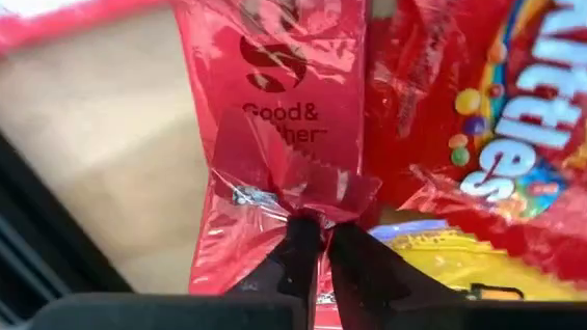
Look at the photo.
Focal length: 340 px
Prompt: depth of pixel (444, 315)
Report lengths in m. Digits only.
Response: 0.035

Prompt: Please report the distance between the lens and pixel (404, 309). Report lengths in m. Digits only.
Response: 0.047

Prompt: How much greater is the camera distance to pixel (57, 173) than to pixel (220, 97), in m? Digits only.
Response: 0.031

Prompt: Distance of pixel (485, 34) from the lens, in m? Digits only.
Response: 0.080

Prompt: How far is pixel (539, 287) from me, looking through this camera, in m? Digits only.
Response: 0.105

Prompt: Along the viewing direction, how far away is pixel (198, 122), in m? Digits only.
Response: 0.099

